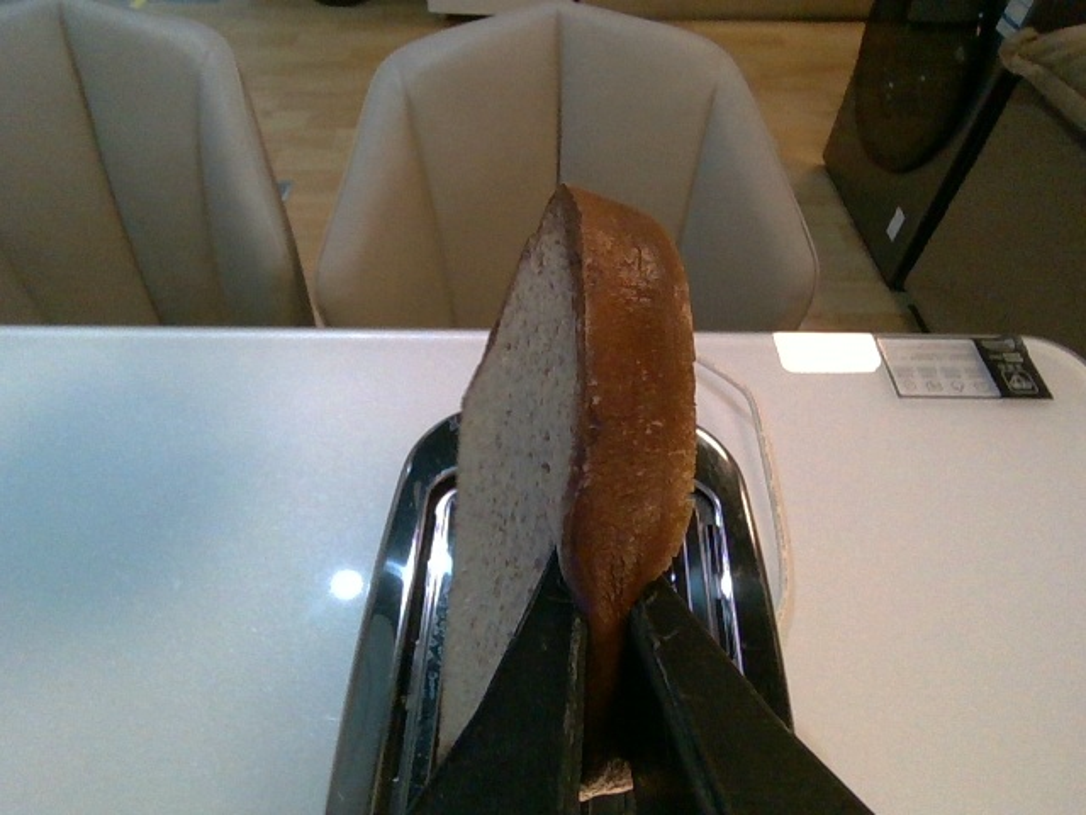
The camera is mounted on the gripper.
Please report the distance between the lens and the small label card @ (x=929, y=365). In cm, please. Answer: 58.8 centimeters
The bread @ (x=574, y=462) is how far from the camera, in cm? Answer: 8.4 centimeters
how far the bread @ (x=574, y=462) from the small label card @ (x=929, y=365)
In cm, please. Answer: 60.7 centimeters
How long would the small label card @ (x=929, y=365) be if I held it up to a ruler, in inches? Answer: 5.2 inches
